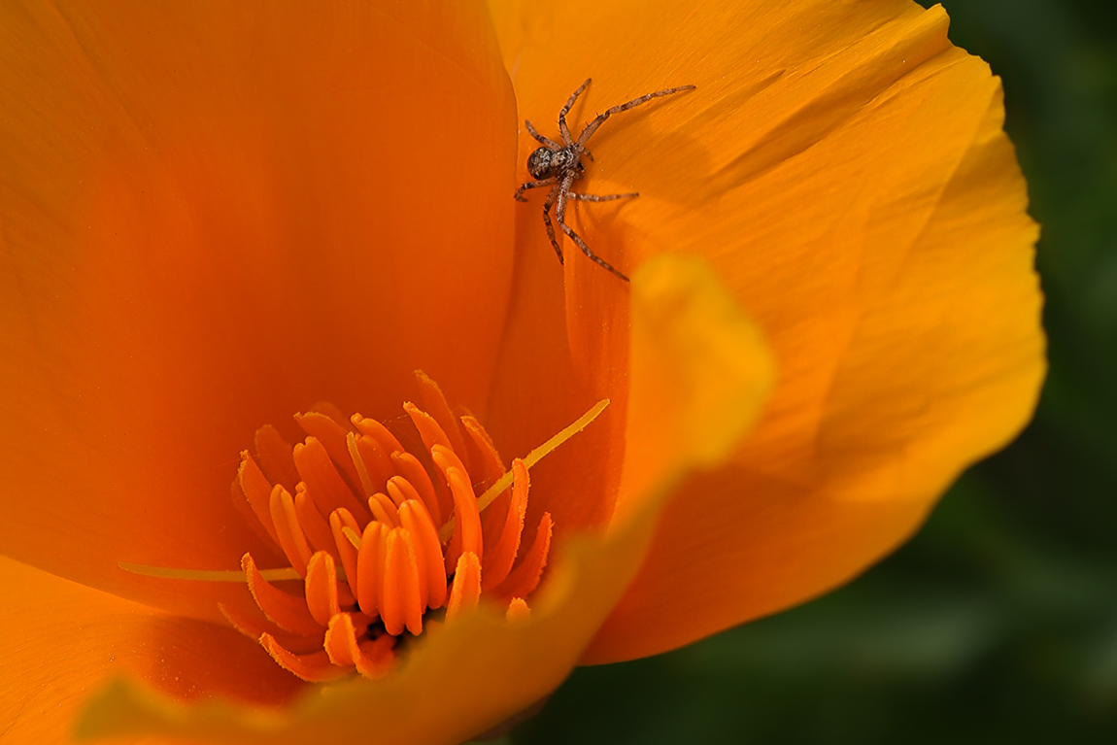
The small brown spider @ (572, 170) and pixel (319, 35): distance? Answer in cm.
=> 1.7 cm
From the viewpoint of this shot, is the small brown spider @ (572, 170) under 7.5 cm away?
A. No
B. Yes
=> A. No
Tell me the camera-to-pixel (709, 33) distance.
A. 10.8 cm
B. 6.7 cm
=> A. 10.8 cm
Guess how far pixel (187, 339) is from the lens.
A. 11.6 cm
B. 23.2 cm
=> A. 11.6 cm
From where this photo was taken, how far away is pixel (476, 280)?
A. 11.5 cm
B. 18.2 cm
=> A. 11.5 cm
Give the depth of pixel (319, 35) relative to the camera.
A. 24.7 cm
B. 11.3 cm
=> B. 11.3 cm
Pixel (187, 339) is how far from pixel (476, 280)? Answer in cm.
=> 1.8 cm
